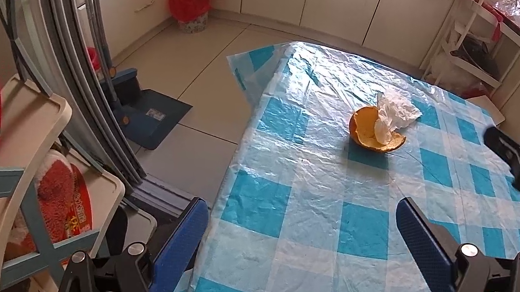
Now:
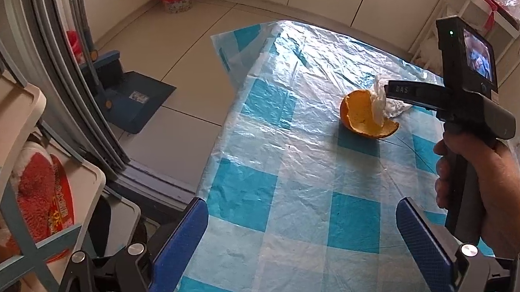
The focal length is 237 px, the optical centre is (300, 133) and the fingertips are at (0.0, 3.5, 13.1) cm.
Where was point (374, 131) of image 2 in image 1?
[382, 145]
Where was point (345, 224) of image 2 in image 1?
[355, 232]
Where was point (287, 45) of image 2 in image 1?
[300, 65]
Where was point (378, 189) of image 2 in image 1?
[387, 199]
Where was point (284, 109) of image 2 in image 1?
[297, 126]
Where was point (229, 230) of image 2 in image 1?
[245, 235]
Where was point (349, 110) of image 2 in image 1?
[357, 126]
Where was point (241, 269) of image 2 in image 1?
[256, 272]
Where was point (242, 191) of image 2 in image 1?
[258, 200]
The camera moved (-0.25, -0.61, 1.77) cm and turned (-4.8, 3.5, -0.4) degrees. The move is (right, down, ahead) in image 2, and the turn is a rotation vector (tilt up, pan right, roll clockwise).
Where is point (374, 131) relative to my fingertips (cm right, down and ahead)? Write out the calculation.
Same point in image 1: (382, 145)
Lens distortion: small
Corrected for the turn = (382, 145) rotated by (4.8, -3.5, 0.4) degrees = (366, 126)
Parallax in x = 366 − 374 = -8 px, too small to triangulate
Estimated depth ≈ 26.2 cm
Right of the camera ≈ 8.5 cm
Down from the camera ≈ -0.3 cm
From the fingertips = (right, down, depth) − fingertips = (8.5, -0.3, 26.2) − (0.0, 3.5, 13.1) = (8.5, -3.8, 13.1) cm
Between the fingers? no
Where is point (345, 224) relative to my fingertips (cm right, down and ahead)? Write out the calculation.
Same point in image 1: (355, 232)
Lens distortion: too large to triangulate
Estimated depth ≈ 20.8 cm
Right of the camera ≈ 4.2 cm
Down from the camera ≈ 8.5 cm
From the fingertips = (right, down, depth) − fingertips = (4.2, 8.5, 20.8) − (0.0, 3.5, 13.1) = (4.2, 5.0, 7.7) cm
Between the fingers? no
